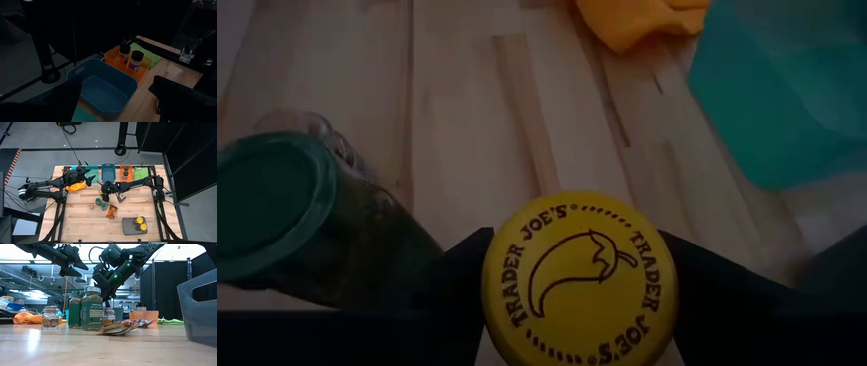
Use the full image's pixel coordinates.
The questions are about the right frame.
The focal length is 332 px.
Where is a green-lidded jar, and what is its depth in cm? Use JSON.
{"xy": [268, 203], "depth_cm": 8.9}
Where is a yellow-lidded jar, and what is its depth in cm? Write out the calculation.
Pixel: (579, 277)
Edge pixels: (482, 278), (676, 278)
Span in the image = 676 - 482 = 194 px
Physical span ≈ 4.5 cm
Depth = focal length × physical span / span in the image = 332 × 4.5 / 194 = 7.7 cm
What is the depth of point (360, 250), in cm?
10.4
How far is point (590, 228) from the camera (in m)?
0.081
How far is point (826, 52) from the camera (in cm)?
26.7
